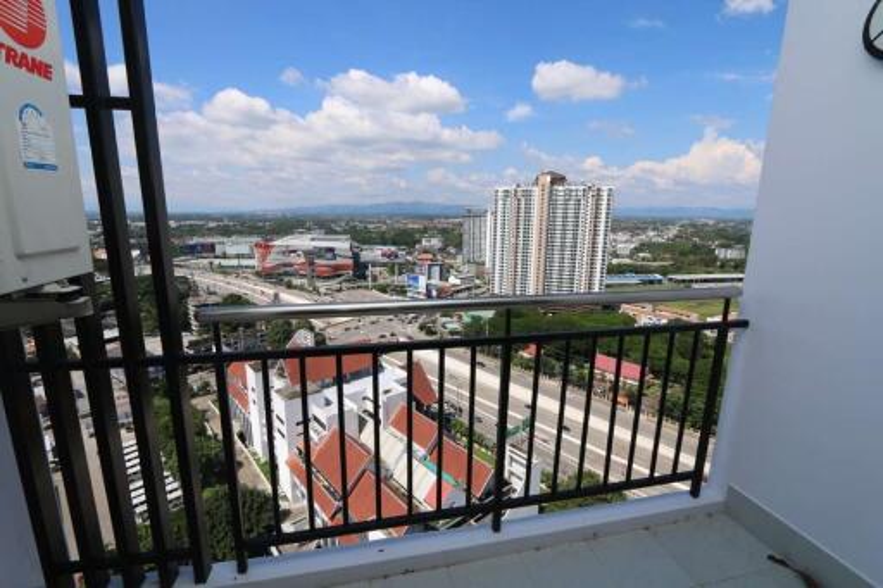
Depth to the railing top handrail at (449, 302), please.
The railing top handrail at (449, 302) sits about 212.4 centimetres away.
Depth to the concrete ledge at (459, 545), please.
The concrete ledge at (459, 545) sits about 229.9 centimetres away.
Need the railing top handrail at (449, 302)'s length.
Around 227.7 centimetres long.
